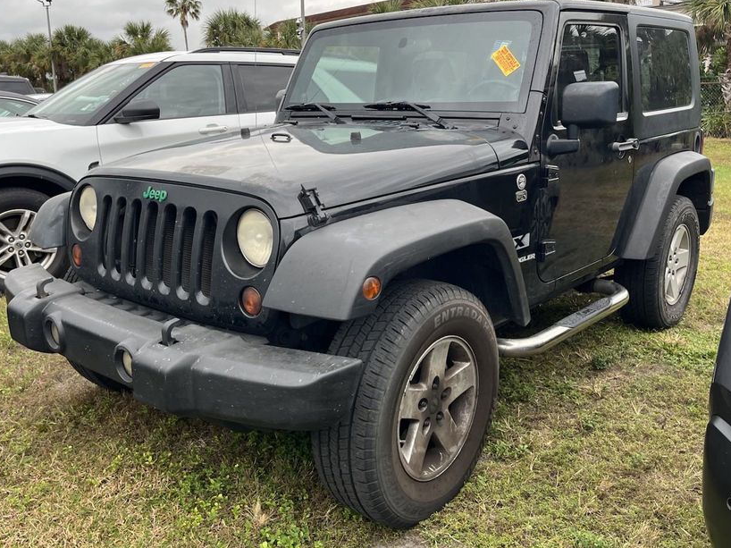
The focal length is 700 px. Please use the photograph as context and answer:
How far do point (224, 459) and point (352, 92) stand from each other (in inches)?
76.8

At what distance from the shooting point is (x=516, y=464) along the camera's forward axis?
9.77ft

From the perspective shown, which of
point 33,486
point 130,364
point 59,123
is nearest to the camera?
point 130,364

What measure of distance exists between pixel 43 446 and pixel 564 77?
2.93 meters

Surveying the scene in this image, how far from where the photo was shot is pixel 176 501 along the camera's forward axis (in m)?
2.72

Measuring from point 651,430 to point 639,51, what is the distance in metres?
2.13

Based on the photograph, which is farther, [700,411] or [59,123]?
[59,123]

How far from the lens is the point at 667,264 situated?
4284 millimetres

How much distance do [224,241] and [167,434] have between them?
4.12 ft

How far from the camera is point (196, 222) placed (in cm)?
243

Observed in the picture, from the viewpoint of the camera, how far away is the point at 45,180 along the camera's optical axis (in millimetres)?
5261

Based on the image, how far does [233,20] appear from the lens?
29.4 m

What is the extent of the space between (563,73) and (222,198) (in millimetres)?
1848

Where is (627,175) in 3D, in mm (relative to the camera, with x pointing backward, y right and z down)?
(-3904, 1444, -543)

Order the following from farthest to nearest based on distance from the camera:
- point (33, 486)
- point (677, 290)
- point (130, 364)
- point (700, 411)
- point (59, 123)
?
point (59, 123) > point (677, 290) > point (700, 411) > point (33, 486) > point (130, 364)

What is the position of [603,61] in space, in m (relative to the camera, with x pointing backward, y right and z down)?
(-3.73, 1.26, -1.13)

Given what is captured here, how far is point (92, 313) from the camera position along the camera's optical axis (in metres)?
2.59

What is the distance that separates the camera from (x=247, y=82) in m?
6.31

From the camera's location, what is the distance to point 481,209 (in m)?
2.71

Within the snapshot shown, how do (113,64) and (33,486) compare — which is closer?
(33,486)

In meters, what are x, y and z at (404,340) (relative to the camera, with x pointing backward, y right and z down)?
(-2.34, 0.13, 0.22)

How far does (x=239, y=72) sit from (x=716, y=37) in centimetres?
1665

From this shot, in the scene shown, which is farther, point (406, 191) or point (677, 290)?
point (677, 290)
